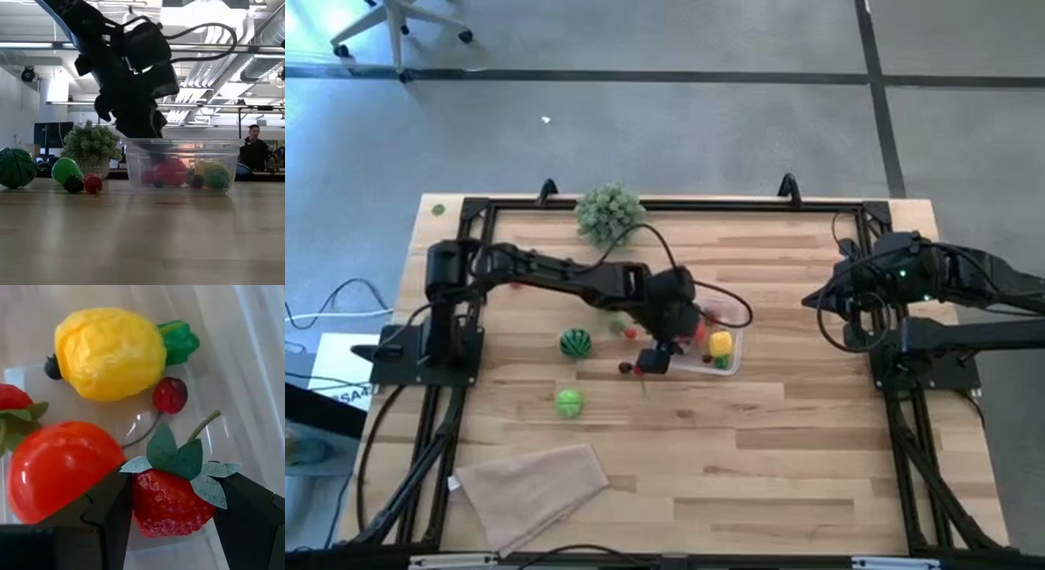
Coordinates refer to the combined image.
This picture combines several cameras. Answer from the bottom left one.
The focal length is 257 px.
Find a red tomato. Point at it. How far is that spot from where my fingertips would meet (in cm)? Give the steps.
Where the fingertips would meet: pixel (175, 474), depth ≈ 11.0 cm
Red tomato: pixel (59, 479), depth ≈ 10.1 cm
Forward = object depth − fingertip depth = 10.1 − 11.0 = -0.9 cm
Right of the fingertips ≈ -4.7 cm
Down from the fingertips ≈ 0.0 cm
Distance = √(forward² + right² + down²) = √((-0.9)² + (-4.7)² + 0.0²) = 4.8 cm
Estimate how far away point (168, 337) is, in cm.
13.7
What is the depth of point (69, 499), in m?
0.101
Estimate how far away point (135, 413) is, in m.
0.160
